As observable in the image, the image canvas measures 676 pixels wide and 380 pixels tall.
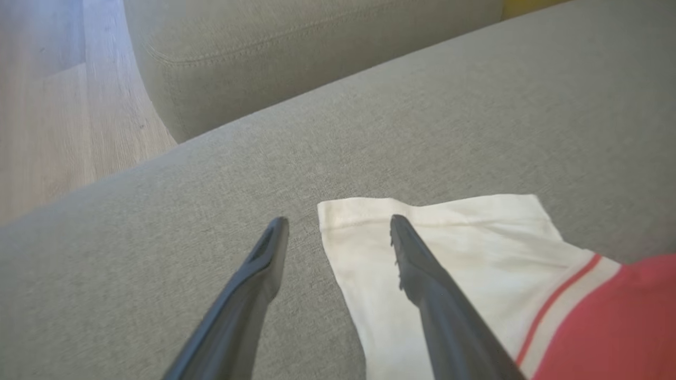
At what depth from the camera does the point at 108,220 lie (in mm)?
165

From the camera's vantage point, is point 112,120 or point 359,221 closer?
point 359,221

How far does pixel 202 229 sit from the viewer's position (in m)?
0.158

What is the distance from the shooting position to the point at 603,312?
0.123 m

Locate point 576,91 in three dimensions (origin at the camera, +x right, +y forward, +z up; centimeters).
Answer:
(18.9, 19.5, 8.8)

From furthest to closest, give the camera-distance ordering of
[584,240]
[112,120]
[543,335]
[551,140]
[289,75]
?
1. [112,120]
2. [289,75]
3. [551,140]
4. [584,240]
5. [543,335]

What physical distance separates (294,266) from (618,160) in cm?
22.9

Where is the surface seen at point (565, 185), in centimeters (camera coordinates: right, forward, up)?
(14.6, 16.0, 1.0)

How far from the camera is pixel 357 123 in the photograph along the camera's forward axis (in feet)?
0.619

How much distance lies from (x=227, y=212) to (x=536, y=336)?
0.593 ft

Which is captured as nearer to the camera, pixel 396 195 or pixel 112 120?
pixel 396 195

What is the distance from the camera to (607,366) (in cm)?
11.3

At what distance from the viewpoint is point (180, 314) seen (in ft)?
0.448

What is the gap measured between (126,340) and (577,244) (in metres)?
0.257

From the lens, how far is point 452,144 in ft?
0.576

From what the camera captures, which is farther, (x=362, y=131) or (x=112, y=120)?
(x=112, y=120)

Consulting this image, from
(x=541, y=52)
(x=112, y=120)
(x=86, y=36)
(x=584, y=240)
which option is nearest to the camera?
(x=584, y=240)

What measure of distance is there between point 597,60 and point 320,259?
0.292m

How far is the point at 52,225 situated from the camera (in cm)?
16.9

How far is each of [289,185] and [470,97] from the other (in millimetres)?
151

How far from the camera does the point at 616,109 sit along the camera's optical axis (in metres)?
0.187

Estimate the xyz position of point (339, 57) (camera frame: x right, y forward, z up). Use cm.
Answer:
(0.3, 33.1, 18.7)

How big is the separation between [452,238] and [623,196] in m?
0.121
